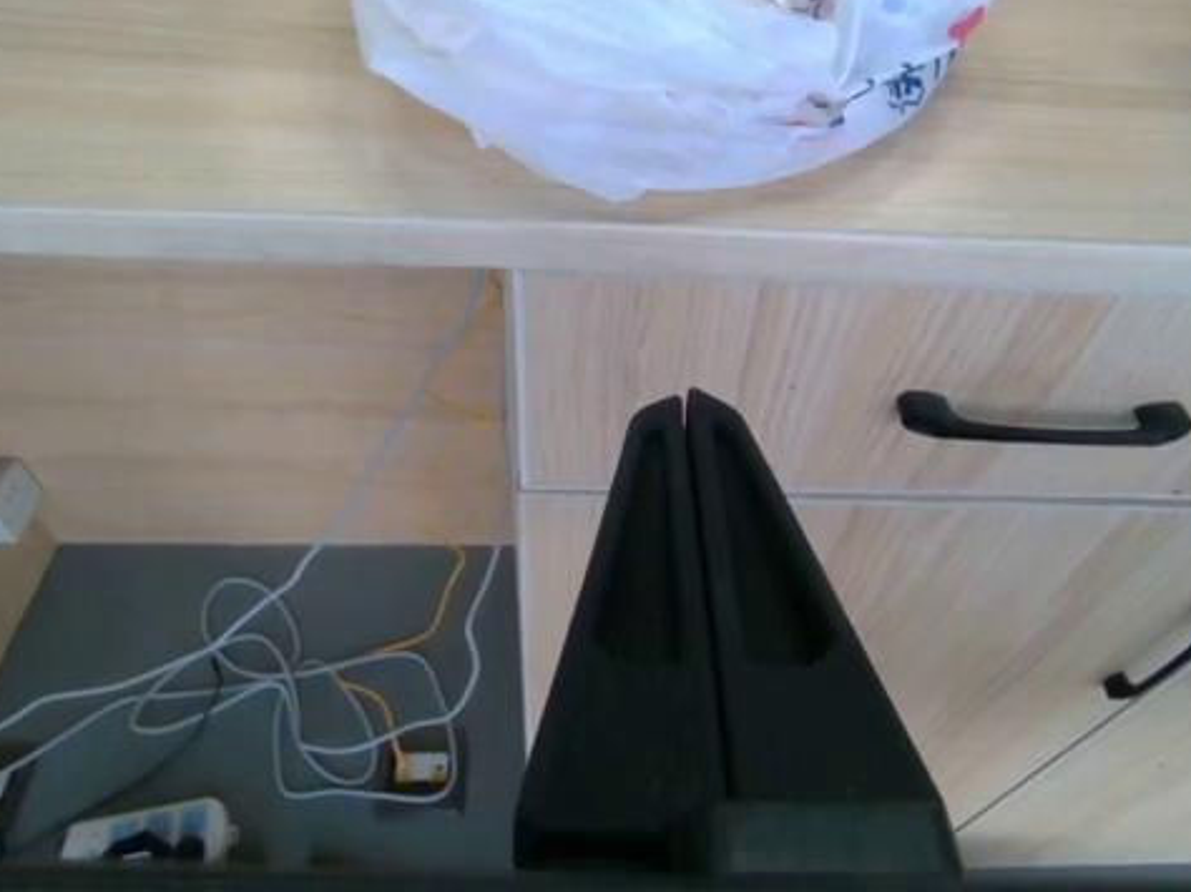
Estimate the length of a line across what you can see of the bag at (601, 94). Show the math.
True size ≈ 18.9 cm
Opposite edges: (410, 94), (930, 94)
Size in the image = 930 - 410 = 520 px
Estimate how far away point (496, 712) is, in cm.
110.6
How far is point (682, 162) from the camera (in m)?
0.269
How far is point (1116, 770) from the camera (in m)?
0.701
